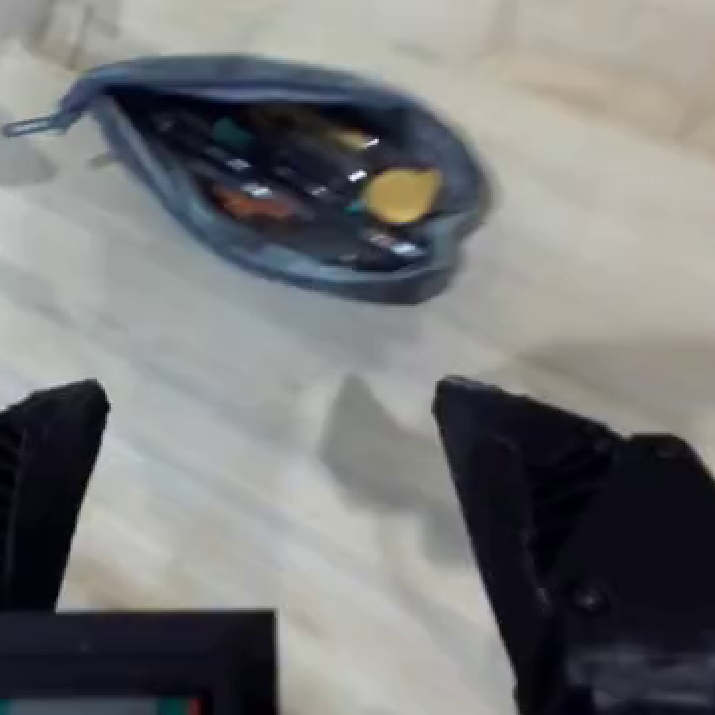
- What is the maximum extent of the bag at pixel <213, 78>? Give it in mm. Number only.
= 234
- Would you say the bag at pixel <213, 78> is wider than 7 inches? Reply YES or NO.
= NO
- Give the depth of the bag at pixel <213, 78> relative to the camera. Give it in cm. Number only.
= 35.9
